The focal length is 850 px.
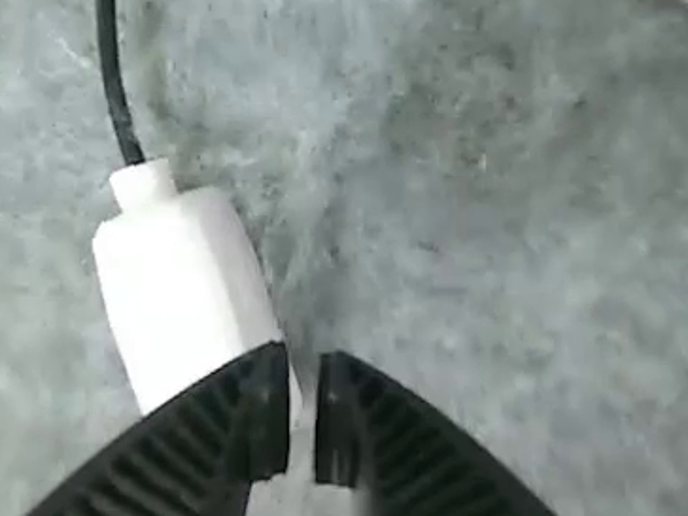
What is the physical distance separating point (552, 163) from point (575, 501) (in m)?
0.072

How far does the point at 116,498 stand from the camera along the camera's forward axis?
9.7 cm

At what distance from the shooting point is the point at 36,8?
0.160 metres

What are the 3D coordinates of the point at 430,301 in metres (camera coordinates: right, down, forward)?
(0.017, 0.009, 0.168)

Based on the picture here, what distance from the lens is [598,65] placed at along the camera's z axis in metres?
0.154

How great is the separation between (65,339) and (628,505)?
0.397 feet

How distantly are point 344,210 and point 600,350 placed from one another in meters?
0.058

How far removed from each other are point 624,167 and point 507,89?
0.087ft

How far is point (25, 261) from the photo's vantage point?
0.173m

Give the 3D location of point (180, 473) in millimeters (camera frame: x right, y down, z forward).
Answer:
(-19, 25, 100)

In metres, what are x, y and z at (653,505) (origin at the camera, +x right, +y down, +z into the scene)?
(0.064, 0.051, 0.177)

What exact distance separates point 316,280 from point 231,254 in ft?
0.063

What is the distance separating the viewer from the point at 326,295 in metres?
0.169

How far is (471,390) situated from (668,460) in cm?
4.3

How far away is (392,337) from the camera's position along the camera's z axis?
0.559 ft

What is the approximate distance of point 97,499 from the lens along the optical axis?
95mm

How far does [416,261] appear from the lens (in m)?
0.166

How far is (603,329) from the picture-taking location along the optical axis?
0.548 feet
